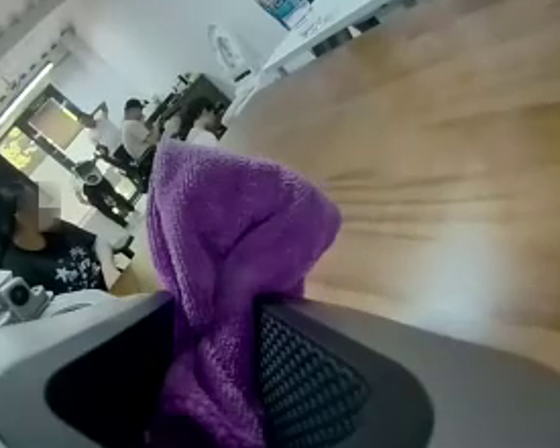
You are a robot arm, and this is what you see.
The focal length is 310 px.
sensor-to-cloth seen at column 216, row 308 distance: 4.1 inches
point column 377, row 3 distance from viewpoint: 17.0 inches
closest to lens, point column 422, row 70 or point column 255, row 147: Point column 422, row 70
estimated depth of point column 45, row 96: 131.5 inches
